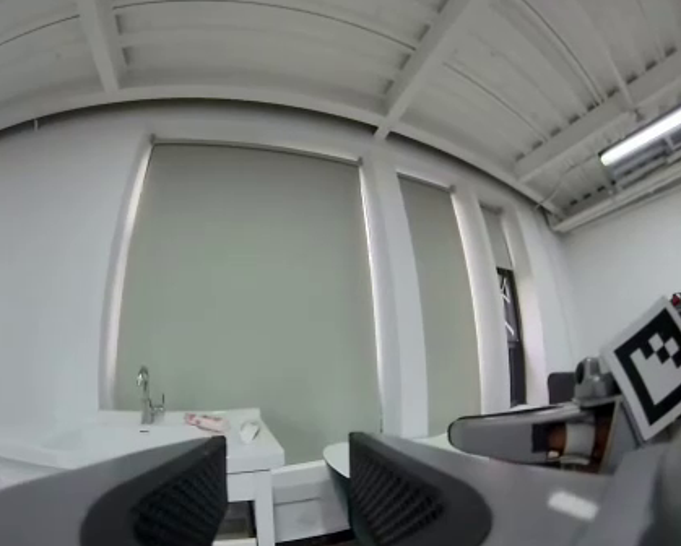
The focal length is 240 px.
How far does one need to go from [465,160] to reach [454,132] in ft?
0.918

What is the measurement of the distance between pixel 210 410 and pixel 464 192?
281.2cm

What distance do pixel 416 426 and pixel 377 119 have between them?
216.5cm

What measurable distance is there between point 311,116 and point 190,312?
66.67 inches

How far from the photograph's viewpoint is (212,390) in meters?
1.019

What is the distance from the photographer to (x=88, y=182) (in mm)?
956

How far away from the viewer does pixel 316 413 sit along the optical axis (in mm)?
1211

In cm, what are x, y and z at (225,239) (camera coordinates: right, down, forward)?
(-67.1, -21.6, 135.3)

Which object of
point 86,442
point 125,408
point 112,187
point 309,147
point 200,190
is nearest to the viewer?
point 86,442

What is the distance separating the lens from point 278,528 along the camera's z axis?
79.0 cm

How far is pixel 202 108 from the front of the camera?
1449 mm

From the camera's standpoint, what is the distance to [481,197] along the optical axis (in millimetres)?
2699

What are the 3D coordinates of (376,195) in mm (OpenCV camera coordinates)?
(268, -567, 1837)

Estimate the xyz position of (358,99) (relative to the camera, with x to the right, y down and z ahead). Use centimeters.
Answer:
(18.1, -133.2, 177.7)

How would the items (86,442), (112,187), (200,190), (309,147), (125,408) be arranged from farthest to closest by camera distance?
(309,147) > (200,190) > (112,187) > (125,408) > (86,442)

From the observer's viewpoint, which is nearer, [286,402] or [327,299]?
[286,402]

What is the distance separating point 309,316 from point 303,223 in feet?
2.055

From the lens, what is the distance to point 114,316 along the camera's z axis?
0.905m

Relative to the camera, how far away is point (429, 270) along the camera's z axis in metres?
2.001

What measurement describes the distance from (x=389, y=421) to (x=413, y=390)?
0.245 metres

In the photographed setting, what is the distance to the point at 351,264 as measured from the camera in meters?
1.670

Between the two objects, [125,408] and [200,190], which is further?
[200,190]

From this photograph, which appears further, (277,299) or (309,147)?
(309,147)
